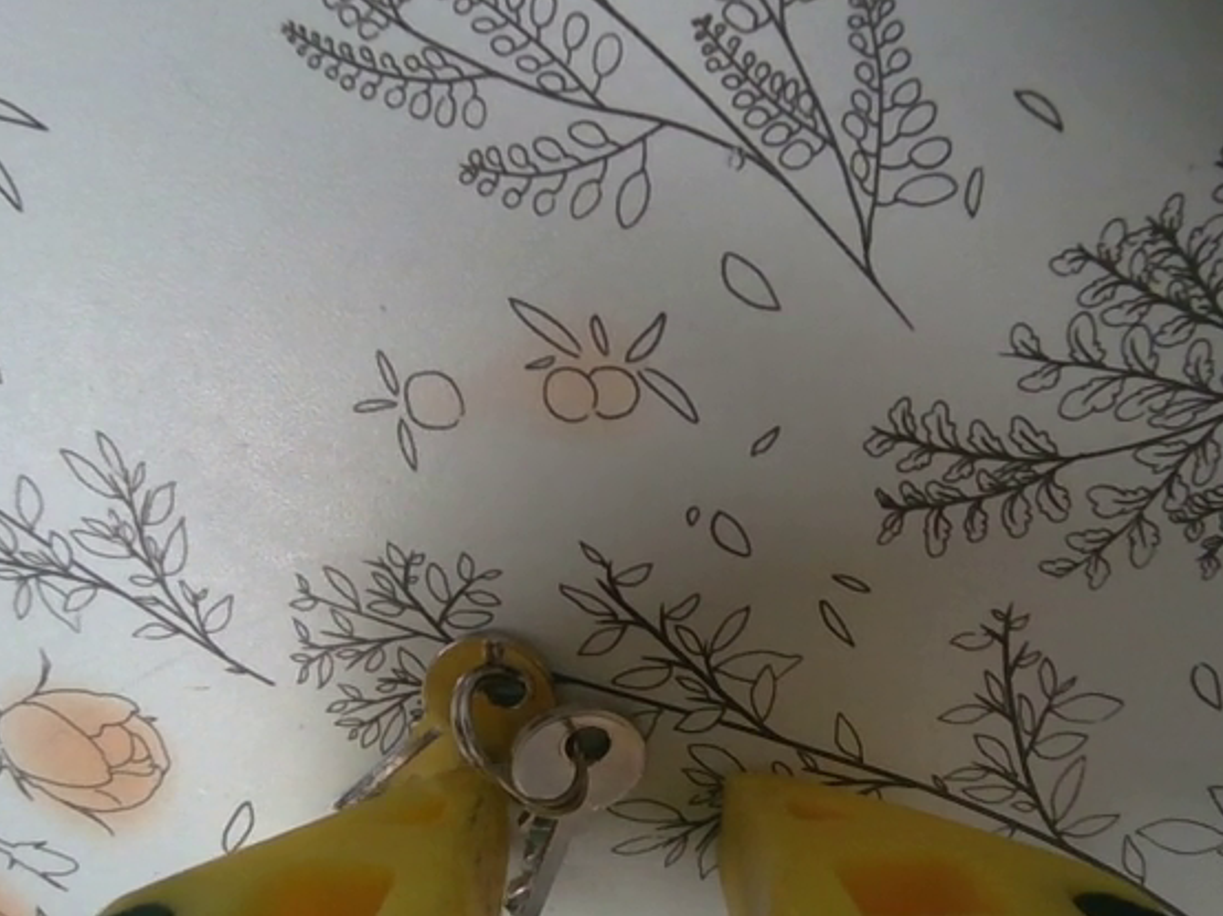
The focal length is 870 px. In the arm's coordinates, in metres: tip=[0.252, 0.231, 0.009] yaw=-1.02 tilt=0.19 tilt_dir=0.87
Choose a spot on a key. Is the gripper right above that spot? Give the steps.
Key: pixel (586, 755)
Spot straight below the gripper: (615, 802)
Error right in the picture ≈ -0.003 m
Error up in the picture ≈ 0.009 m
Picture right, in the arm's axes = (cos(yaw), sin(yaw)) = (cos(-1.02), sin(-1.02)) = (0.523, -0.852)
Picture up, in the arm's axes = (-sin(yaw), cos(yaw)) = (0.852, 0.523)
Move = error right · picture right + error up · picture up = -0.003 · (0.523, -0.852) + 0.009 · (0.852, 0.523) = (0.006, 0.007) m
Target = tip + move = (0.252, 0.231) + (0.006, 0.007) = (0.258, 0.238) m
Length of the move = √(0.006² + 0.007²) = 0.009 m
Lined up (within 0.02 m)? 0.009 < 0.02, so yes
